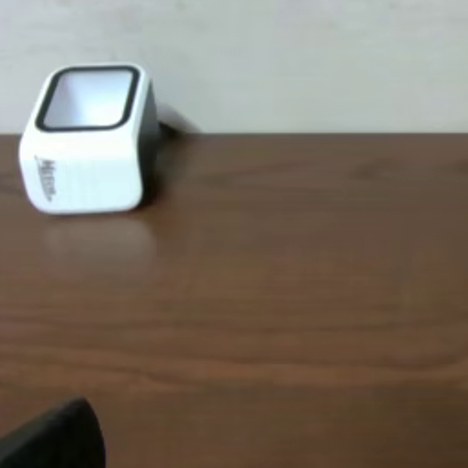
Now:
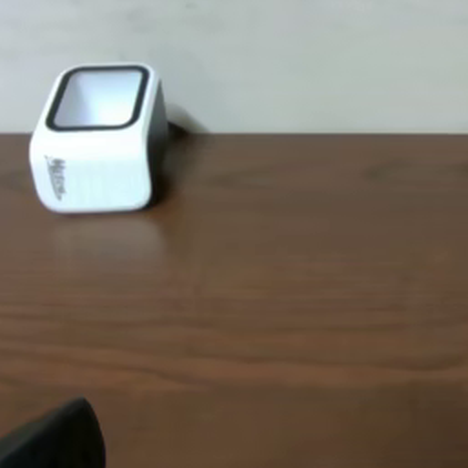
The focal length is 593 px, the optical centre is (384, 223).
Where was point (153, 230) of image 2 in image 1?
[144, 231]
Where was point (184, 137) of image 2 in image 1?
[176, 137]
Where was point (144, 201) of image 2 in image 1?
[135, 202]
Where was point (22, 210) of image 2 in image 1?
[12, 211]
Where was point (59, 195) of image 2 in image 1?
[49, 196]
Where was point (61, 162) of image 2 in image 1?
[51, 163]
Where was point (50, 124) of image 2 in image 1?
[39, 125]
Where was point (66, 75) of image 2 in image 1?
[56, 76]
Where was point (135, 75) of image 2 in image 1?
[126, 75]
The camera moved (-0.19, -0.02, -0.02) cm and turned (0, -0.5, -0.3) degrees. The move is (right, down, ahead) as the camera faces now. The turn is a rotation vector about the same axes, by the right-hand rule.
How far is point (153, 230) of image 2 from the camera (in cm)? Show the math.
Same point in image 1: (144, 231)
Lens distortion: small
With the camera's turn undone = (144, 231) rotated by (0, 0.5, 0.3) degrees = (150, 230)
Parallax in x = 150 - 153 = -3 px, too small to triangulate
Depth by eye ≈ 44.3 cm
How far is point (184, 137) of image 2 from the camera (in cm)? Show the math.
Same point in image 1: (176, 137)
Lens distortion: small
With the camera's turn undone = (176, 137) rotated by (0, 0.5, 0.3) degrees = (182, 136)
Parallax in x = 182 - 184 = -2 px, too small to triangulate
Depth by eye ≈ 58.8 cm
